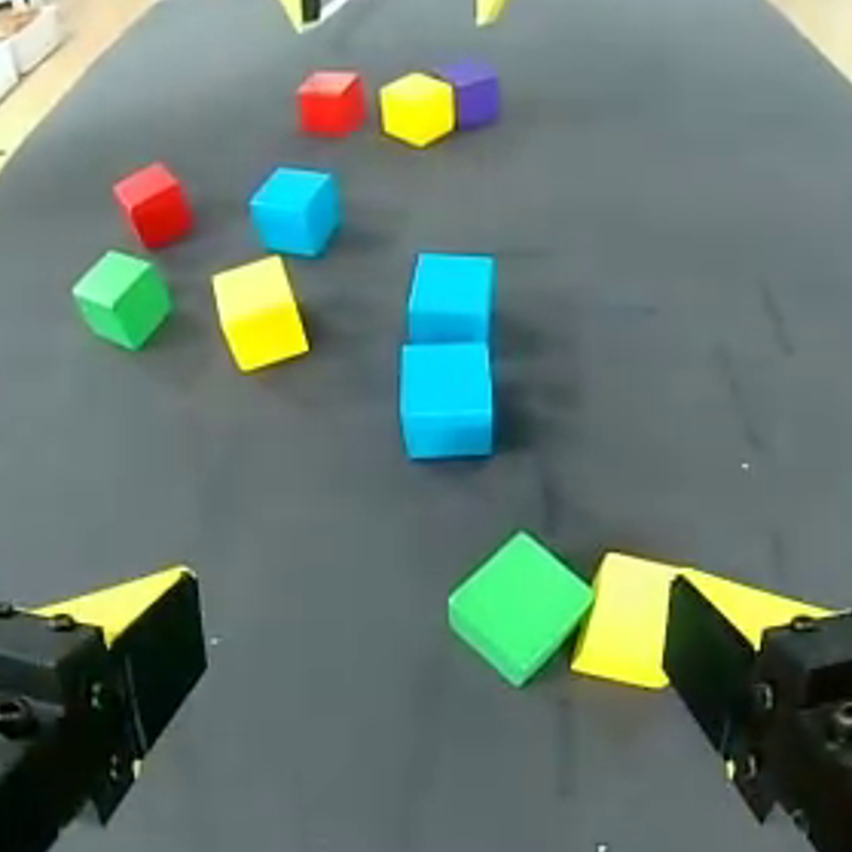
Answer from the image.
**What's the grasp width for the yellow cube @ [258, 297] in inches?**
To grasp the yellow cube @ [258, 297], the gripper must open about 1.1 in.

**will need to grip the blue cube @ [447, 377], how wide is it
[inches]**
A grasp on the blue cube @ [447, 377] requires a jaw opening of about 1.2 in.

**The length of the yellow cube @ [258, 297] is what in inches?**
From one end to the other, the yellow cube @ [258, 297] is roughly 1.6 in.

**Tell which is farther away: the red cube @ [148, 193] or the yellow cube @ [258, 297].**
Checking the red cube @ [148, 193] against the yellow cube @ [258, 297], the farther from the camera turns out to be the red cube.

